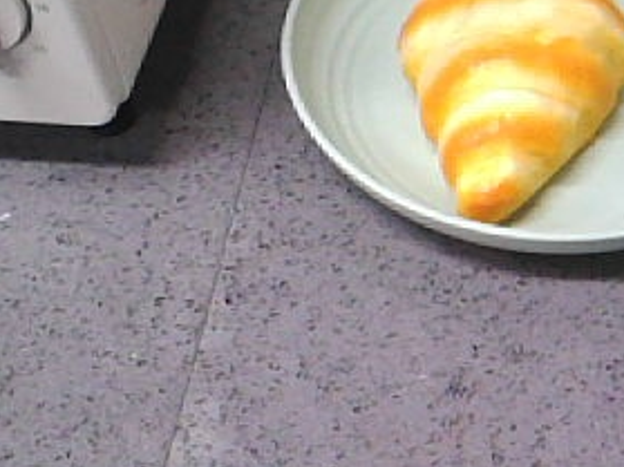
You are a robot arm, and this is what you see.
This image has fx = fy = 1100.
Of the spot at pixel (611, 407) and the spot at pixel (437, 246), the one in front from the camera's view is the spot at pixel (611, 407).
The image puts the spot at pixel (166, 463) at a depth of 33 cm.
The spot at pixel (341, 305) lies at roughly 36 cm from the camera.
